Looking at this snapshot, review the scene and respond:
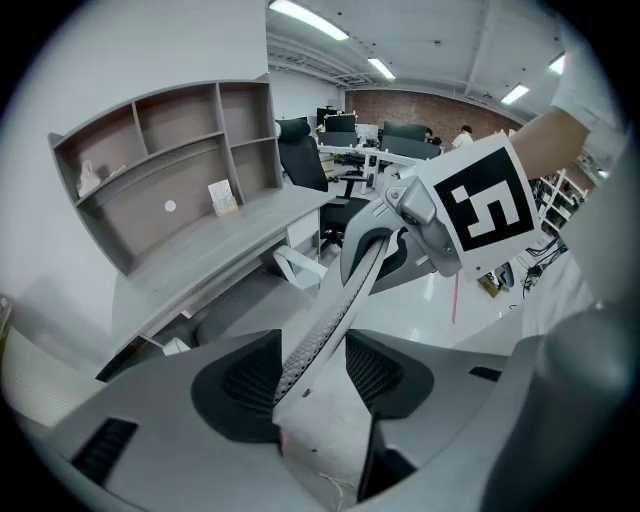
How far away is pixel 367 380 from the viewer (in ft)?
0.234

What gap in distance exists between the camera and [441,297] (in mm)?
1015

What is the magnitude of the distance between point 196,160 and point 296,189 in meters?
0.513

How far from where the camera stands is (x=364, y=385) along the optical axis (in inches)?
2.90

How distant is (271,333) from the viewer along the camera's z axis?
0.086 m

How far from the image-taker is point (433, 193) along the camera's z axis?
0.084 metres

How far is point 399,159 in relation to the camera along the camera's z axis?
177.4 centimetres

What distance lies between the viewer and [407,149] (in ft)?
5.471

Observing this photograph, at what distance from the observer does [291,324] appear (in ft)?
1.879

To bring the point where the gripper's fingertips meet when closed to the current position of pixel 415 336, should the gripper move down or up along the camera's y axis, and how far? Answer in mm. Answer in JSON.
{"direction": "down", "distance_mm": 487}

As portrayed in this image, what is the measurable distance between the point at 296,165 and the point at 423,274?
112.8cm

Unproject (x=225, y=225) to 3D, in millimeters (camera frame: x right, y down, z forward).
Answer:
(-365, -122, 541)

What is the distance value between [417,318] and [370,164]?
2829 millimetres

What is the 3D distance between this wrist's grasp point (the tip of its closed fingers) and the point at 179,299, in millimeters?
438

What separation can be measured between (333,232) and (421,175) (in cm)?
130.5

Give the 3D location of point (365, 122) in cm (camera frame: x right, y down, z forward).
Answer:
(167.8, -465.1, 409.0)

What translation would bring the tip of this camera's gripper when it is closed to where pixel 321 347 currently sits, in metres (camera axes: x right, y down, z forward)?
(-0.005, 0.006, -0.021)

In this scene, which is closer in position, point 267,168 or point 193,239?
point 193,239

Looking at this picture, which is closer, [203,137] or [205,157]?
[203,137]

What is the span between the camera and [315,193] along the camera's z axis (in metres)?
0.729

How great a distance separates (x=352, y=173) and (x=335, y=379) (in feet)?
12.788

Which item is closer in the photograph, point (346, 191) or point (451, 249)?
point (451, 249)

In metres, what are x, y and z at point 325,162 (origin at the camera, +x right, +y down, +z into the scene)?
(0.176, -1.982, 2.887)

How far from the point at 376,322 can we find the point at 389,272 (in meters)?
0.964

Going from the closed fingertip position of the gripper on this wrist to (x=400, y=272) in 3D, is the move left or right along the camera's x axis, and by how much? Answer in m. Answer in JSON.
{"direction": "right", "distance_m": 0.074}

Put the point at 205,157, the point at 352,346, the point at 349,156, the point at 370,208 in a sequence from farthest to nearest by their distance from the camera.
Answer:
the point at 349,156 > the point at 205,157 > the point at 370,208 > the point at 352,346

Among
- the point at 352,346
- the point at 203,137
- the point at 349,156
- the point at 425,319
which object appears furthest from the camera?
the point at 349,156
